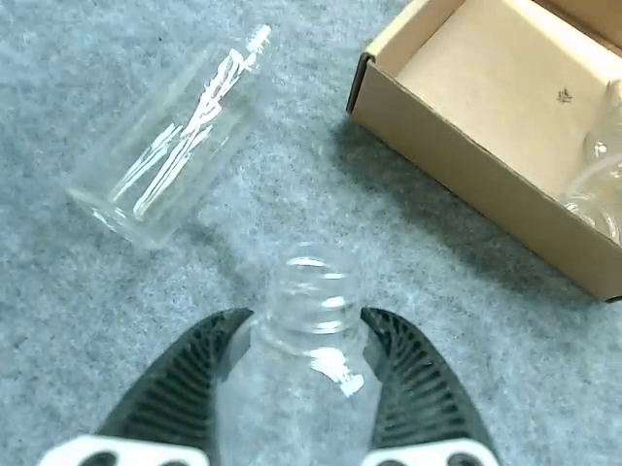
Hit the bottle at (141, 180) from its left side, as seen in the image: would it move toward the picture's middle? yes
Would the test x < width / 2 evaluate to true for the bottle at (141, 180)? yes
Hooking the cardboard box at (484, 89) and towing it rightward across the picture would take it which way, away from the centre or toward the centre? away from the centre
